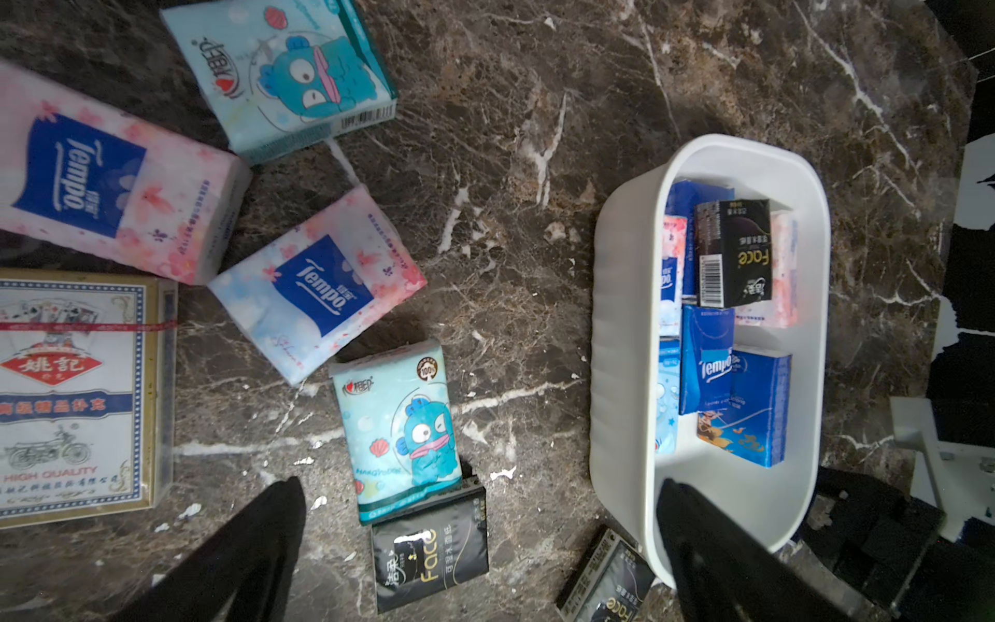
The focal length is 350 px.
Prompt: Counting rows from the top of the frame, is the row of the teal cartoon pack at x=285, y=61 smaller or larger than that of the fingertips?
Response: Smaller

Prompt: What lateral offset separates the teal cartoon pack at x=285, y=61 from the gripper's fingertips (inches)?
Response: 3.3 to the left

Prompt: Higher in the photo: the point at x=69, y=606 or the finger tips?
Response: The finger tips

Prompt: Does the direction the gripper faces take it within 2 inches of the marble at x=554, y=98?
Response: No

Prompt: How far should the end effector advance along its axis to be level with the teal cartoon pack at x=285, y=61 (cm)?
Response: 10.6

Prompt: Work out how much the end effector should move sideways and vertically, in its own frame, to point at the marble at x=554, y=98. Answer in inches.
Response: 1.7 to the right / 3.8 up

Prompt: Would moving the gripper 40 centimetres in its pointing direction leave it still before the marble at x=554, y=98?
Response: No

